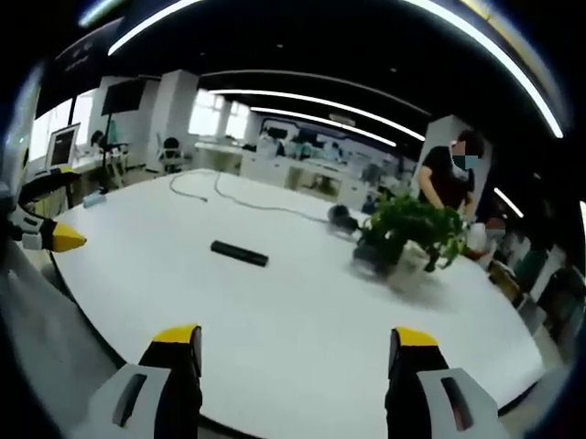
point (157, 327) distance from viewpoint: 23.0 cm.
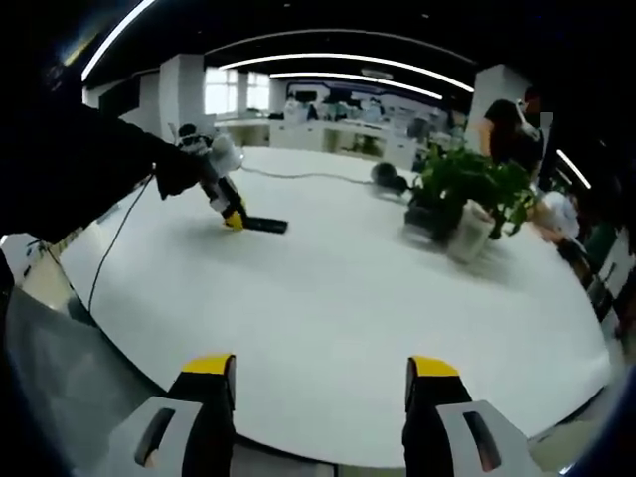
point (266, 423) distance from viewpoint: 17.6 cm.
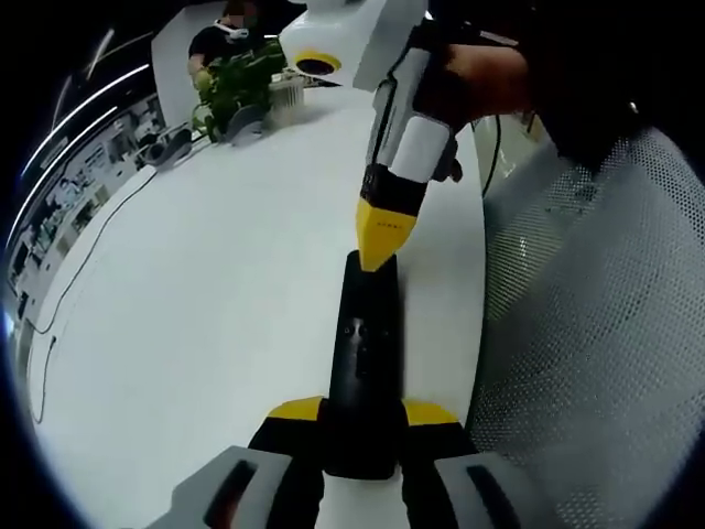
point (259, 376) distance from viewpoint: 13.5 cm.
